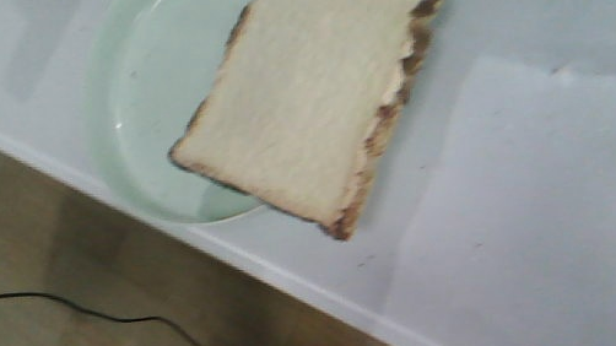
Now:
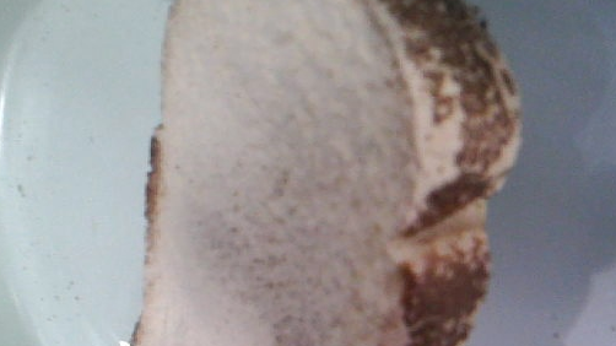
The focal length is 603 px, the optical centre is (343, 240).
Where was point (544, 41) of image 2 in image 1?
out of view
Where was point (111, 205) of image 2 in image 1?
[204, 79]
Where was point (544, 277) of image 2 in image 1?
[438, 86]
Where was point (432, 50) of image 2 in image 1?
out of view
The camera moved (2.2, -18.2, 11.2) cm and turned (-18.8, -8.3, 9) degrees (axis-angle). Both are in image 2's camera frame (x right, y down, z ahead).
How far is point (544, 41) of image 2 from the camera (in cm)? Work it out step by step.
Match in image 1: out of view, so can't triangulate
Depth by eye ≈ 12.5 cm
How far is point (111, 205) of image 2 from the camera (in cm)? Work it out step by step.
Match in image 1: (204, 79)
Lens distortion: small
Without the rotation = (204, 79) rotated by (18.8, 8.3, -9) degrees = (237, -132)
Disparity in y = -132 − 205 = -337 px
Pixels from centre = -132 − 240 = -372 px
Depth = (focal length × move down − pixels from centre × move ahead) ÷ disparity = (603 × (-18.2) − (-372) × 11.2) ÷ (-337) = (-10974.6 − (-4166.4)) ÷ (-337) = -6808.2 ÷ (-337) = 20.2 cm
